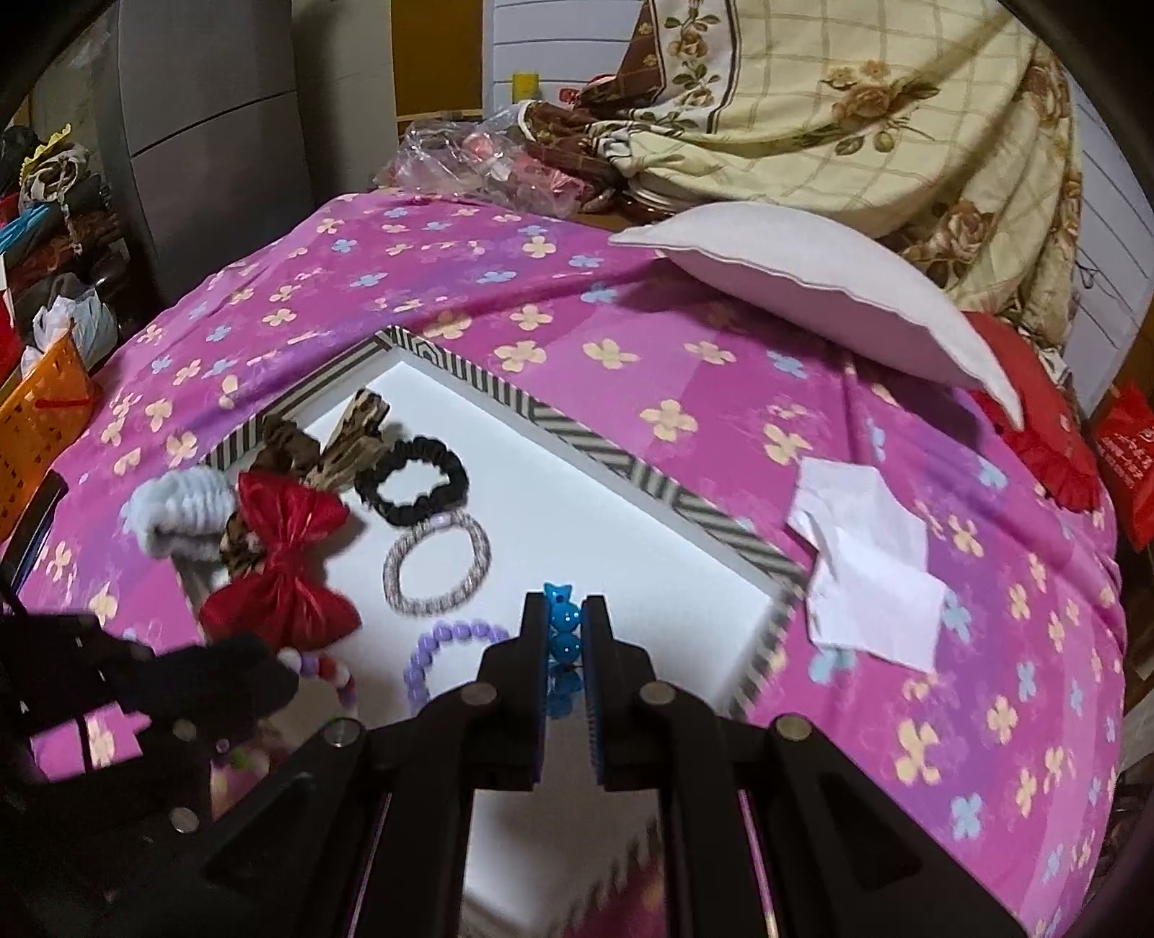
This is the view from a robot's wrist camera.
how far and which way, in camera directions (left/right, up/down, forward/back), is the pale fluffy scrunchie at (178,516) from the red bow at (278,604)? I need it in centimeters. Left by 6.7 cm / up by 4.4 cm / back by 1.1 cm.
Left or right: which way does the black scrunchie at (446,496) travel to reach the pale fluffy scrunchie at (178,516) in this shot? Left.
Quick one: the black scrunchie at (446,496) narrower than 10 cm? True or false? True.
